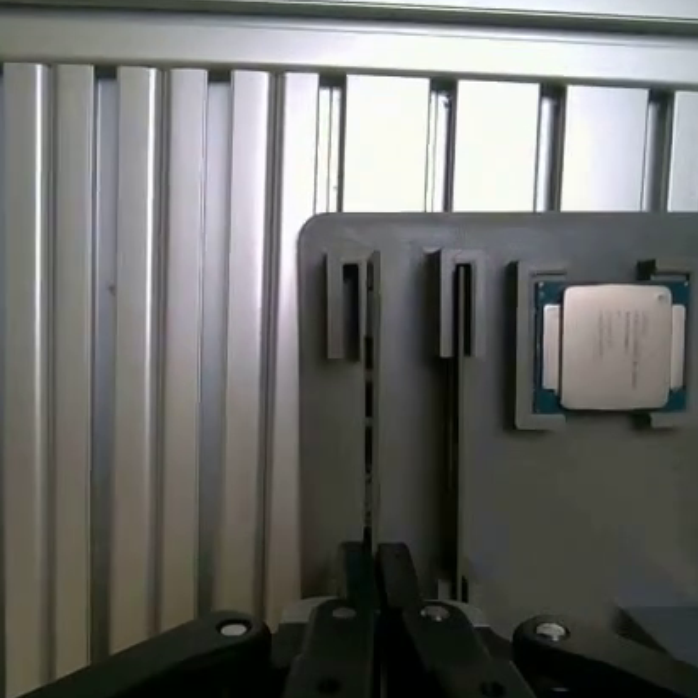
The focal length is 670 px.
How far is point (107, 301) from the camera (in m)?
0.241
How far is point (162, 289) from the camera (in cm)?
24.1
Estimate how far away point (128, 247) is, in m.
0.239
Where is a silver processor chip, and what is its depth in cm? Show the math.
Position in the image: (619, 349)
Edge pixels: (619, 284), (619, 410)
Size in the image = 410 - 284 = 126 px
Real size ≈ 4.3 cm
Distance = focal length * real size / size in the image = 670 * 4.3 / 126 = 22.9 cm
